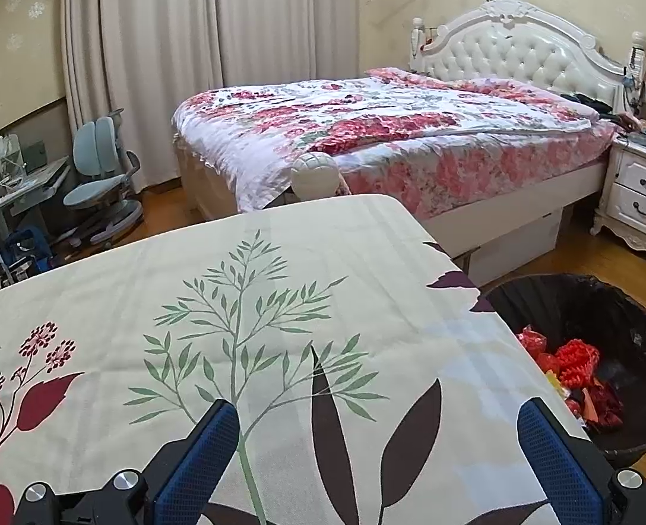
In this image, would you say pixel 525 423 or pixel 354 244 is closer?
pixel 525 423

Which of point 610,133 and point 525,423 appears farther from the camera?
point 610,133

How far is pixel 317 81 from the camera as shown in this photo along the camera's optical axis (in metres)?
2.240

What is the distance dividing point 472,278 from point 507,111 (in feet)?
2.183

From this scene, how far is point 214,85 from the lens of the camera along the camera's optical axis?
259.2cm

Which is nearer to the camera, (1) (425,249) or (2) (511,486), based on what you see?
(2) (511,486)

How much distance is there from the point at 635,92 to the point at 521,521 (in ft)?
7.406

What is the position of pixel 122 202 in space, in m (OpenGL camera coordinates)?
(-1.442, 0.455, -2.326)

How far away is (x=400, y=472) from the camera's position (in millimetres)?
168

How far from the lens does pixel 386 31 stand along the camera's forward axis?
294.4 centimetres

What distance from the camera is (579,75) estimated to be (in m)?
1.586

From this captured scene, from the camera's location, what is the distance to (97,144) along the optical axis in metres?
2.055

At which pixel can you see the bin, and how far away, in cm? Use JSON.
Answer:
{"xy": [645, 325], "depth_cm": 31.8}

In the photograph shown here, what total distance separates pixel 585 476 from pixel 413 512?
0.117 meters

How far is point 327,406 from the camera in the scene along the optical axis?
0.211 meters

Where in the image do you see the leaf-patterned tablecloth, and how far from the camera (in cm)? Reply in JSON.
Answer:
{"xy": [259, 337], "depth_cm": 27.1}

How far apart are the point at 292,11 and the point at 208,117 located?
190.5 centimetres

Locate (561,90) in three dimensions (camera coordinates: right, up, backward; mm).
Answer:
(1394, 1119, -1723)

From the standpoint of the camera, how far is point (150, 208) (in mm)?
2478
